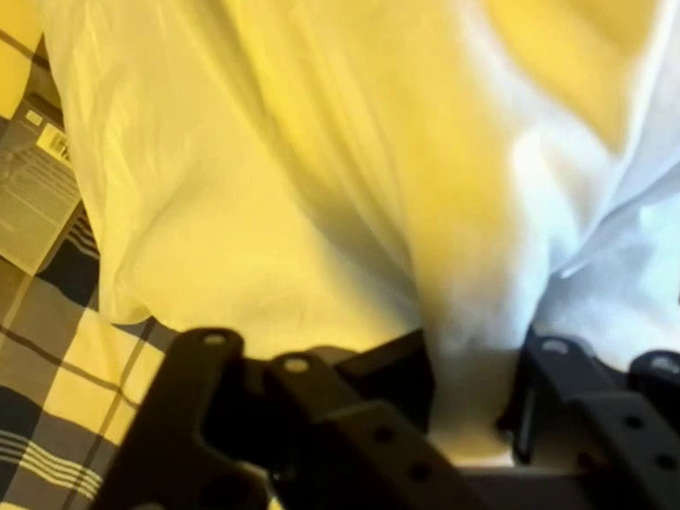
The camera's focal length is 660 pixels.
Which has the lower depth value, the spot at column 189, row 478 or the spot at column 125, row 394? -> The spot at column 189, row 478.
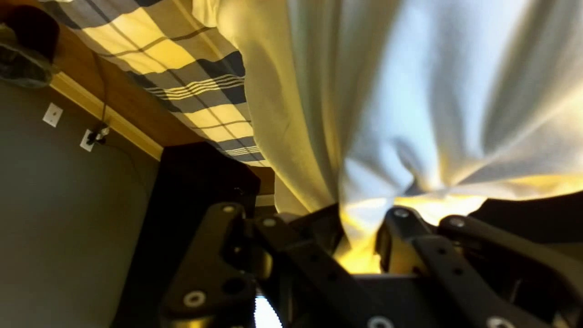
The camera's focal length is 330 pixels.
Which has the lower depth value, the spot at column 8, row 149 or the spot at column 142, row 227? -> The spot at column 8, row 149.
